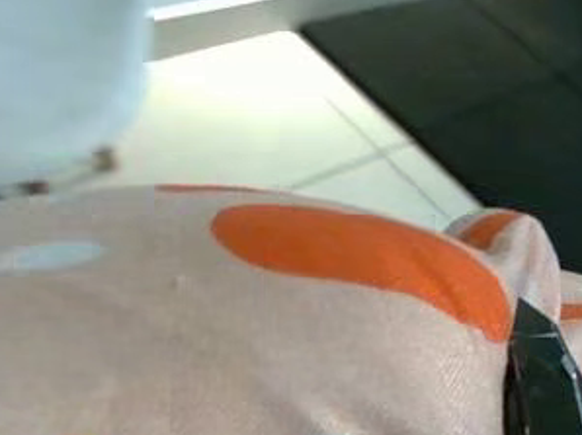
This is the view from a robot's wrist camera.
In the actual world, the surface at column 348, row 276 is how far from the surface at column 375, row 395? (Unit: m)

approx 0.012 m

Any idea how far the surface at column 415, row 238 is from the pillow @ column 366, row 342? (Unit: m)

It's about 0.016 m.

Check whether the distance from the camera to the surface at column 415, row 238 is below 0.15 m. (Y/N)

Y

Let me know the depth of the pillow @ column 366, row 342. (Unit: m)

Looks like 0.065 m.

What's the depth to the surface at column 348, row 276? (Unit: m)

The surface at column 348, row 276 sits about 0.069 m away.

distance camera the surface at column 360, row 391
(Unit: m)

About 0.062 m from the camera.

